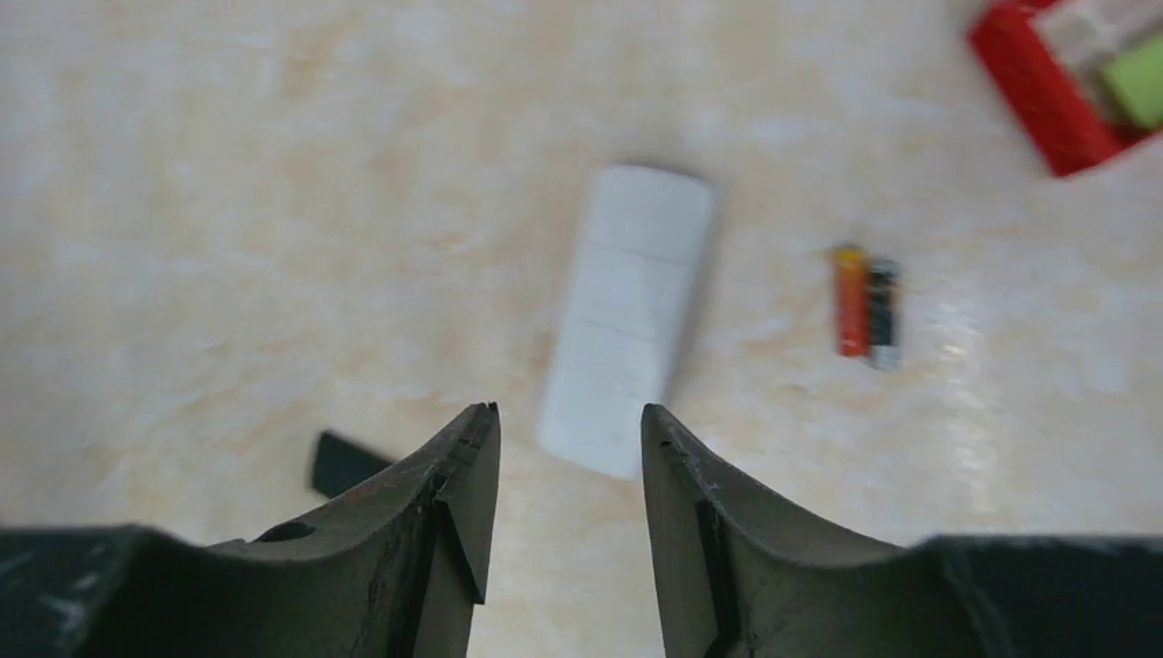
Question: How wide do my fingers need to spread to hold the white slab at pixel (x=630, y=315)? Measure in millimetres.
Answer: 53 millimetres

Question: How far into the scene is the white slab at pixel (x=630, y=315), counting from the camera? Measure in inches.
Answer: 10.0 inches

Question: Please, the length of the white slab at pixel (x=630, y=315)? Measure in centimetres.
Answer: 13.3 centimetres

